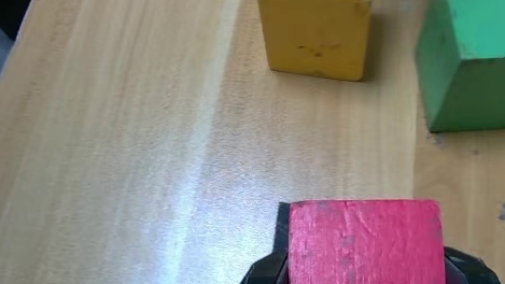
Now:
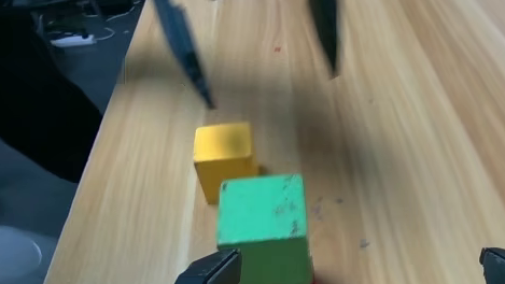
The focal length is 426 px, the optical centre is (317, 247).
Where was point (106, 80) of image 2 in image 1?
out of view
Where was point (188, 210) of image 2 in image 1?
[216, 74]
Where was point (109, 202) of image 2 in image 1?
[86, 32]
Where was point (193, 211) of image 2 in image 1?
[223, 78]
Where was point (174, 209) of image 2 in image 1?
[193, 67]
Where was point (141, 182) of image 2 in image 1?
[144, 3]
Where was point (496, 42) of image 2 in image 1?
out of view
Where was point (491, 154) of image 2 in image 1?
out of view
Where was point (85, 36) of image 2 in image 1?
out of view
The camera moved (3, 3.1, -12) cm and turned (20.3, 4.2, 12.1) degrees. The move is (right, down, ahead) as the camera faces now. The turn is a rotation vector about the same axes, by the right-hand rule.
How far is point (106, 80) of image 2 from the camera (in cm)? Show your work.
In image 1: out of view, so can't triangulate
Estimated depth ≈ 202.6 cm
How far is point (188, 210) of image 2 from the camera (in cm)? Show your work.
In image 1: (216, 74)
Lens distortion: small
With the camera's turn undone = (216, 74) rotated by (-20.3, -4.2, -12.1) degrees = (173, 257)
Shift in y = 257 - 210 = 47 px
Pixels from centre = 257 - 247 = 10 px
Depth = (focal length * move down - pixels from centre * move ahead) / shift = (426 * 3.1 - 10 * (-12)) / 47 = (1320.6 - (-120)) / 47 = 1440.6 / 47 = 30.7 cm
